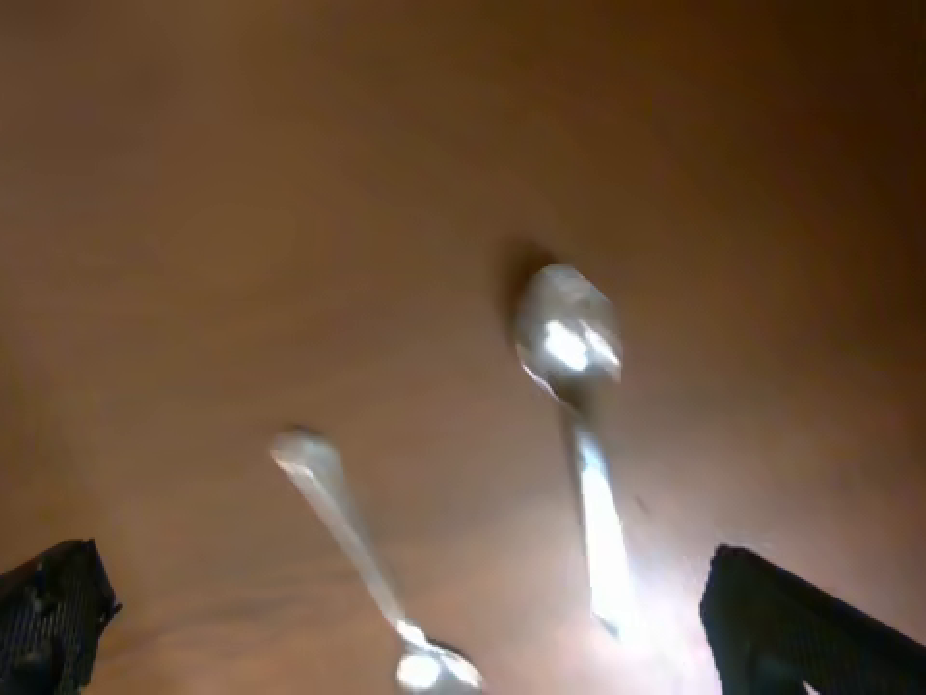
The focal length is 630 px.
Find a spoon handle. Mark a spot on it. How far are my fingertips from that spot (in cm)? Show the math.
Where the fingertips would meet: pixel (398, 575), depth ~ 9.5 cm
Spoon handle: pixel (600, 518), depth ~ 32.0 cm
Ahead = object depth - fingertip depth = 32.0 - 9.5 = 22.5 cm
Right of the fingertips ~ 10.3 cm
Down from the fingertips ~ 5.4 cm
Total distance = sqrt(ahead**2 + right**2 + down**2) = sqrt(22.5**2 + 10.3**2 + 5.4**2) = 25.3 cm
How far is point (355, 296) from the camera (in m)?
0.305
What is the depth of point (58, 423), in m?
0.302
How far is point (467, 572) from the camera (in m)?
0.318
